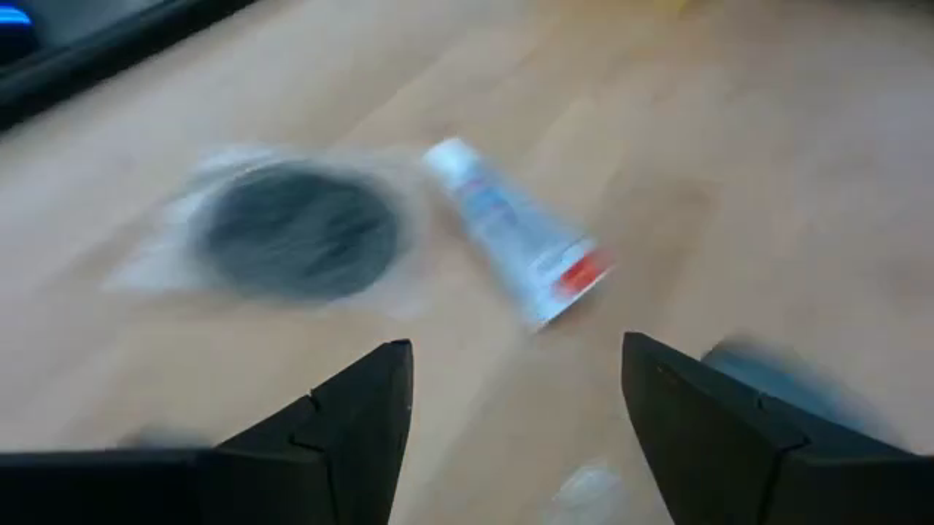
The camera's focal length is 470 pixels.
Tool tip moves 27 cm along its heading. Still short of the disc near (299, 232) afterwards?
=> nope
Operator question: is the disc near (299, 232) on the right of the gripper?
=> nope
